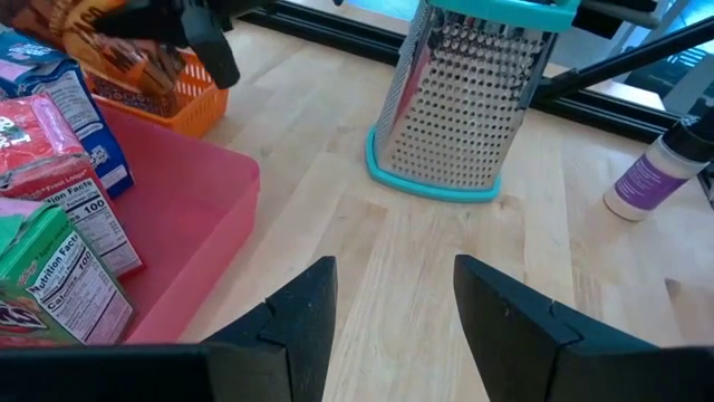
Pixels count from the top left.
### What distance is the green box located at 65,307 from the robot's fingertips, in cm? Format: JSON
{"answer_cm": 18.1}

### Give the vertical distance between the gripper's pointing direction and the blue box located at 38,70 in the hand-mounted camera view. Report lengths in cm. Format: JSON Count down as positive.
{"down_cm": -5.8}

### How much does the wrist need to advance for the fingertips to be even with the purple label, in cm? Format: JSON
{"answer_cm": 26.3}

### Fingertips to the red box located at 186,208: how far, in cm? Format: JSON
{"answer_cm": 27.5}

